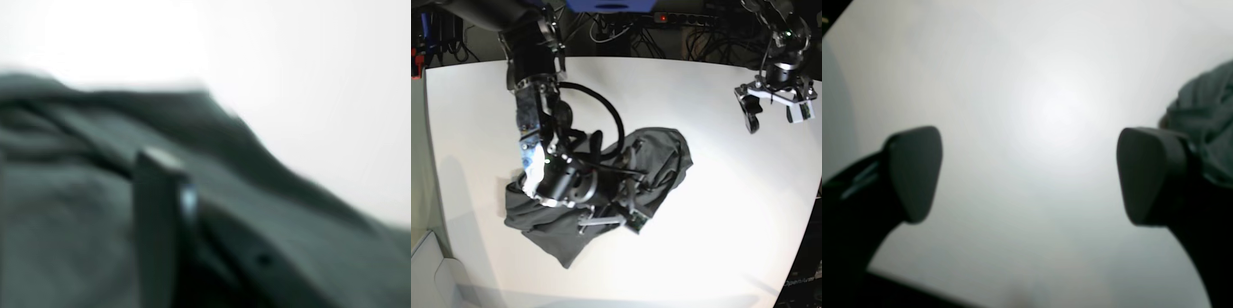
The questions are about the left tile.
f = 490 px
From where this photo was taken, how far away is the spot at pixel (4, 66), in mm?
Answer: around 297 millimetres
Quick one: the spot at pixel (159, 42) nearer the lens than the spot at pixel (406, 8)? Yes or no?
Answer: yes
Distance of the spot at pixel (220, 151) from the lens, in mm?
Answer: around 340 millimetres
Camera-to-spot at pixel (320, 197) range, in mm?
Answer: around 358 millimetres
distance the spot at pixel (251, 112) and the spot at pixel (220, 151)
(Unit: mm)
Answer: around 35 millimetres
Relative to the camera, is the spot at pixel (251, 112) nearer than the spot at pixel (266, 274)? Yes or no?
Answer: no
